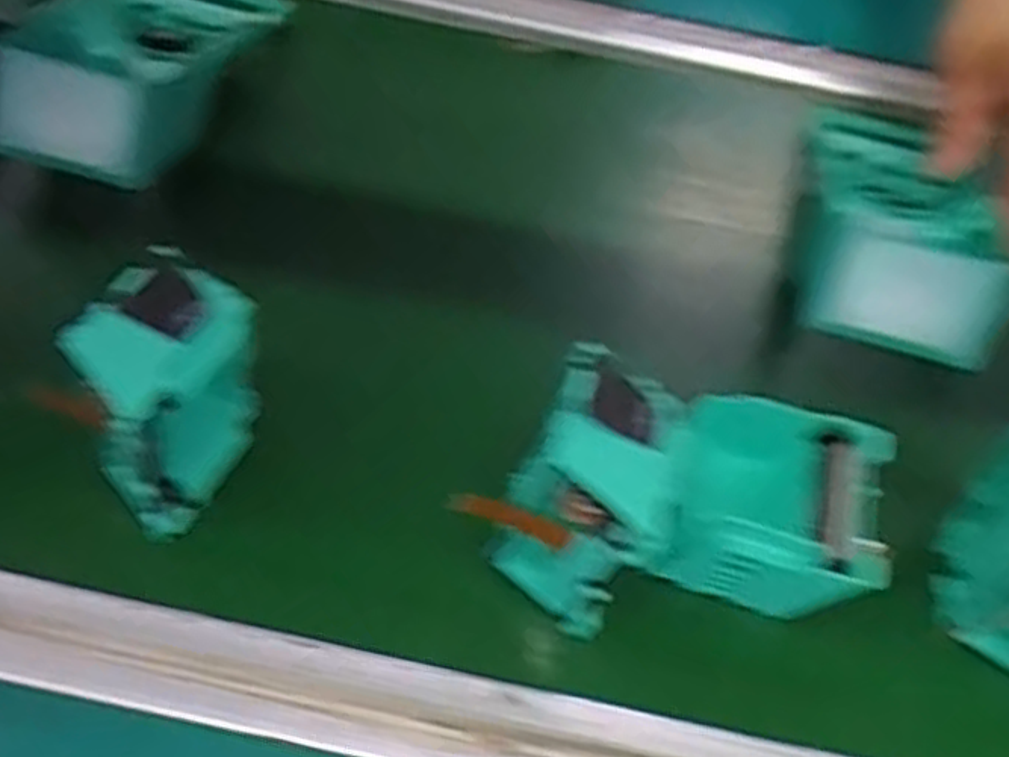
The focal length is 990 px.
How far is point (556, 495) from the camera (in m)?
0.32
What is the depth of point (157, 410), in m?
0.34
